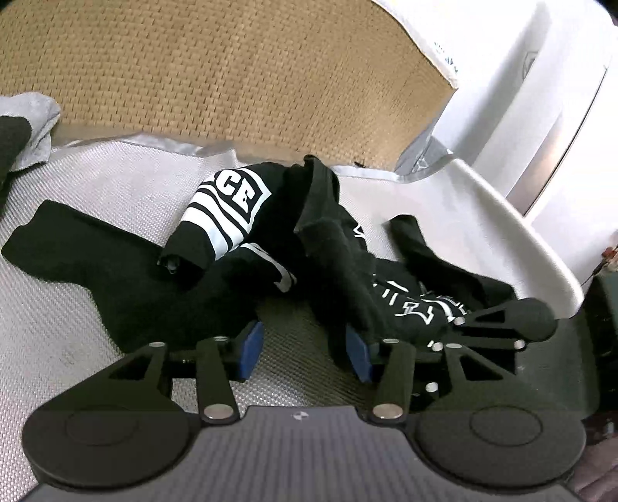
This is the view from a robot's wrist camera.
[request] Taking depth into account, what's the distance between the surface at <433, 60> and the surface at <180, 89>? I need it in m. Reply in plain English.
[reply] A string stretched from the surface at <433, 60> to the surface at <180, 89> would measure 0.59 m.
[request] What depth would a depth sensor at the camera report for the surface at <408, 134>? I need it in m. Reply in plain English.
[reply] The z-distance from the camera to the surface at <408, 134> is 0.69 m.
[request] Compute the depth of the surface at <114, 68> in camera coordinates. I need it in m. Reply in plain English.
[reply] The distance between the lens and the surface at <114, 68> is 0.25 m.
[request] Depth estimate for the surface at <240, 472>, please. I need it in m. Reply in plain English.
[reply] The z-distance from the camera to the surface at <240, 472> is 0.04 m.
